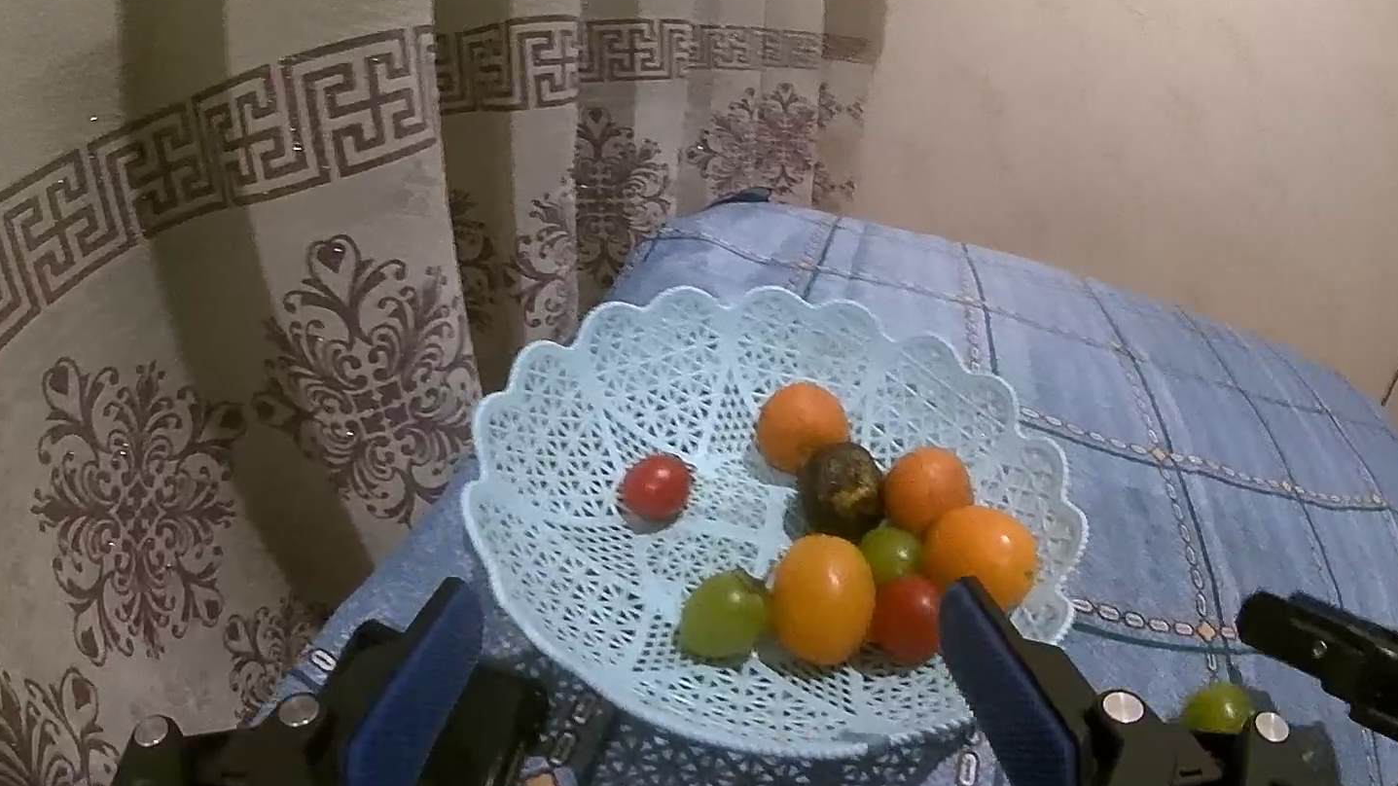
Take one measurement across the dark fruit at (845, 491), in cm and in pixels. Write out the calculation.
Actual size ≈ 3.1 cm
Edges: (800, 493), (881, 491)
Size in pixels = √((881 − 800)² + (493 − 491)²) = 81 px
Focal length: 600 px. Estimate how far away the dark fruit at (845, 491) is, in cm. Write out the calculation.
Distance = focal length × actual size ÷ size in pixels = 600 × 3.1 ÷ 81 = 23.0 cm
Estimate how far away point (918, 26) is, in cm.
88.6
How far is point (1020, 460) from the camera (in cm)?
21.4
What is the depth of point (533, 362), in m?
0.22
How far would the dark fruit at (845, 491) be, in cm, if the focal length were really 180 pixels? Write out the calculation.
Distance = focal length × actual size ÷ size in pixels = 180 × 3.1 ÷ 81 = 6.9 cm
